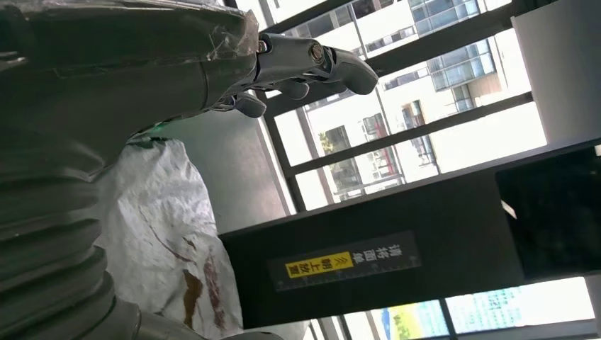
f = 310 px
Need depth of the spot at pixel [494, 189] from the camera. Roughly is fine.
about 31 cm
